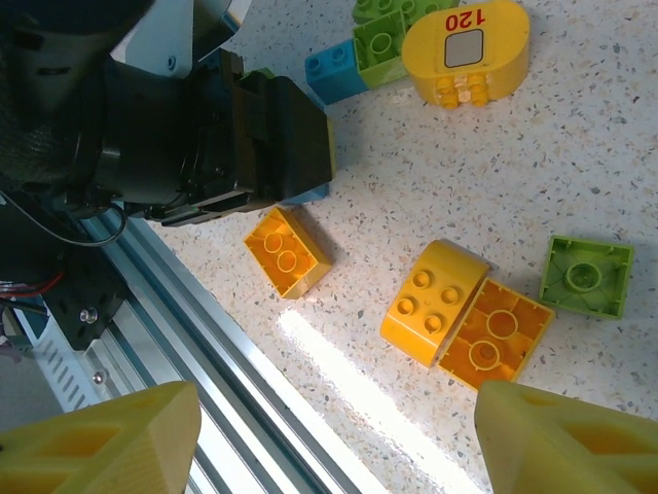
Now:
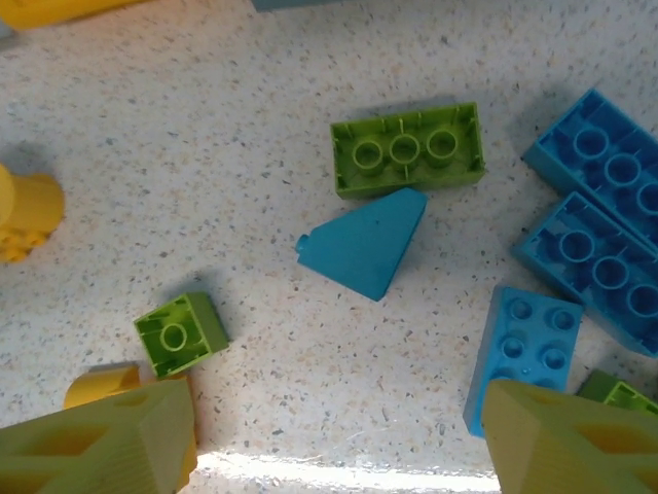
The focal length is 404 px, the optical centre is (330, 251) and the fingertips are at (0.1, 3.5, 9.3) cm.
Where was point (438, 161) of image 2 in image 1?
out of view
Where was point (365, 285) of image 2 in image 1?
out of view
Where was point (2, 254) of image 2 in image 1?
[447, 96]
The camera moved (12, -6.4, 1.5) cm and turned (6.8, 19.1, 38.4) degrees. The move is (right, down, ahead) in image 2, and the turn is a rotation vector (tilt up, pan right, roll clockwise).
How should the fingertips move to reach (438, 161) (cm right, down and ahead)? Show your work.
Match in image 1: out of view, so can't triangulate
Depth ≈ 17.5 cm
Right of the camera = (x - centre x) · depth / focal length = (438 - 330) · 17.5 / 404 = 4.7 cm
Down from the camera = (y - centre y) · depth / focal length = (161 - 251) · 17.5 / 404 = -3.9 cm
From the fingertips = (right, down, depth) - fingertips = (4.7, -3.9, 17.5) - (0.1, 3.5, 9.3) = (4.6, -7.4, 8.2) cm
Would the fingertips close on that exact spot? no
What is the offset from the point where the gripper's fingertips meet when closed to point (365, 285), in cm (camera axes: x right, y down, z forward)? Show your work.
Match in image 1: out of view, so can't triangulate
Depth ≈ 16.5 cm
Right of the camera = (x - centre x) · depth / focal length = (365 - 330) · 16.5 / 404 = 1.4 cm
Down from the camera = (y - centre y) · depth / focal length = (285 - 251) · 16.5 / 404 = 1.4 cm
From the fingertips = (right, down, depth) - fingertips = (1.4, 1.4, 16.5) - (0.1, 3.5, 9.3) = (1.3, -2.1, 7.2) cm
Would the fingertips close on that exact spot? no
